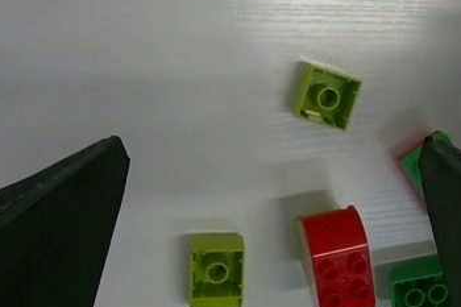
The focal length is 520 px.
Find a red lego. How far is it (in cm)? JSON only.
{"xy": [335, 235], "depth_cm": 27.9}
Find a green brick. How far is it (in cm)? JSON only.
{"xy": [215, 252], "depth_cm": 30.3}
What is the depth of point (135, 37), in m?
0.293
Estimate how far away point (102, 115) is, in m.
0.296
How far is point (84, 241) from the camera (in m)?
0.121
